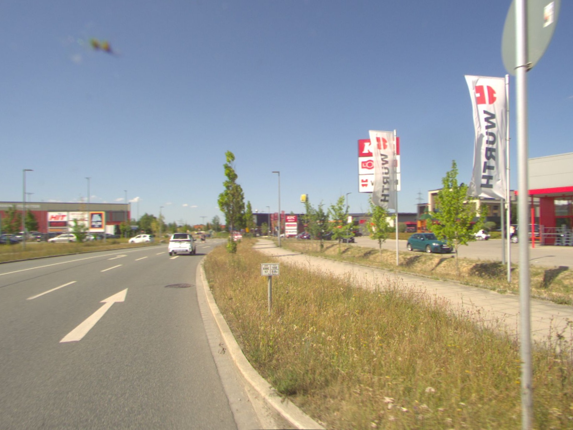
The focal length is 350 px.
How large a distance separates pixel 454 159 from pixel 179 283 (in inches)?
492

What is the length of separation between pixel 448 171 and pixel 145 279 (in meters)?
12.8

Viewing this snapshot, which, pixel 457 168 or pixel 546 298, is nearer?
pixel 546 298

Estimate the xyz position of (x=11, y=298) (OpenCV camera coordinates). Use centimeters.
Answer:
(-607, 178, 782)

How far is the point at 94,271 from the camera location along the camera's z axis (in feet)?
42.9

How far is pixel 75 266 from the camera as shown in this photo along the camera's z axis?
15.1 m

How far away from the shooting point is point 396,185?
18.5 metres

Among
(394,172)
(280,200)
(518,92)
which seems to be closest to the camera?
(518,92)

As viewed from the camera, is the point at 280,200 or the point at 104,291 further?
the point at 280,200

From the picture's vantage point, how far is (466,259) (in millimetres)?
19639

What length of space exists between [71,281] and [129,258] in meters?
9.63

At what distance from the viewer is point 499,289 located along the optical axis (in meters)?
7.38

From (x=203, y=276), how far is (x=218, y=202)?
822 cm

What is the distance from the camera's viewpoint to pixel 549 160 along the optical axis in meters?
26.3

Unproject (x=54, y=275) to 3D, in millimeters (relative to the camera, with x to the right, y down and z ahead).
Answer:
(-7832, 1961, 11980)

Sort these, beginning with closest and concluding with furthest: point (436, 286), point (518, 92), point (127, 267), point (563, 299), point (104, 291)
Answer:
point (518, 92) → point (563, 299) → point (436, 286) → point (104, 291) → point (127, 267)

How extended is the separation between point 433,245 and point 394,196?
27.4 ft

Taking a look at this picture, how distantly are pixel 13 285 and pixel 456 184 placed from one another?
1574 centimetres

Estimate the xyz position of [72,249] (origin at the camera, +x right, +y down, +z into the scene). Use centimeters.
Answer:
(-1749, 272, 2892)

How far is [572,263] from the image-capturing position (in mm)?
16955

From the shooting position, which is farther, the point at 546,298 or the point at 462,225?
the point at 462,225

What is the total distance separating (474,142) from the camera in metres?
11.2

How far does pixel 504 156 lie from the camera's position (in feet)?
37.9
